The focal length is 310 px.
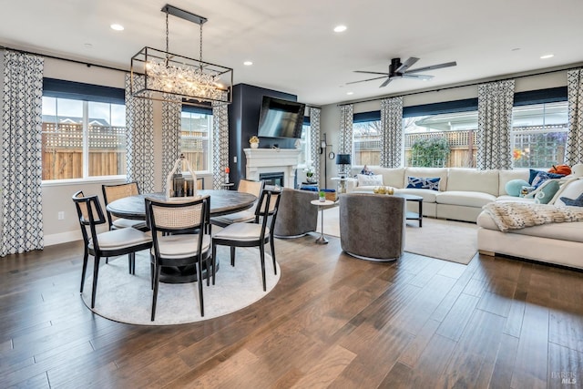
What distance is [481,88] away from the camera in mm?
6121

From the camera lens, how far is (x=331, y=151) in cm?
895

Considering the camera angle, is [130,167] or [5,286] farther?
[130,167]

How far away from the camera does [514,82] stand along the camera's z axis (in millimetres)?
5773

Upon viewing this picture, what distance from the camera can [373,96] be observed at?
775 cm

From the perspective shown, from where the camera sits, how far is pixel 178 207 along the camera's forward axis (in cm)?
225

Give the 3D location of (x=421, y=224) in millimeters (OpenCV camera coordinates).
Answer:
(2262, 524, 5348)

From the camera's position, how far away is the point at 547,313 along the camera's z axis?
2.41m

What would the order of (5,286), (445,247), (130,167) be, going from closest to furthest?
(5,286) < (445,247) < (130,167)

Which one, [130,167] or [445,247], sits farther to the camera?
[130,167]

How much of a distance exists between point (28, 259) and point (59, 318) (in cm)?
201

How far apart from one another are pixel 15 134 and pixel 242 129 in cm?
355

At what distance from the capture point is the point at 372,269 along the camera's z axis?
11.0ft

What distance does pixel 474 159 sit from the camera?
6.77 meters

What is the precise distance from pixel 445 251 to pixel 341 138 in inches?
205

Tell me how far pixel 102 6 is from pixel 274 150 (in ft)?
13.7

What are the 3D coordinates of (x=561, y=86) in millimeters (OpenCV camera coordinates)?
(4772, -1915, 5422)

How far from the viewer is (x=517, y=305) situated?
254 centimetres

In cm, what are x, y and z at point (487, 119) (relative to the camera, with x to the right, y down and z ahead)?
(387, -147, 604)

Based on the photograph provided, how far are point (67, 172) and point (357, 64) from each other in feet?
16.0

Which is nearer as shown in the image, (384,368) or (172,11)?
(384,368)

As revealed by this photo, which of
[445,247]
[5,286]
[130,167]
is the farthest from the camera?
[130,167]

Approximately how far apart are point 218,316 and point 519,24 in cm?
450
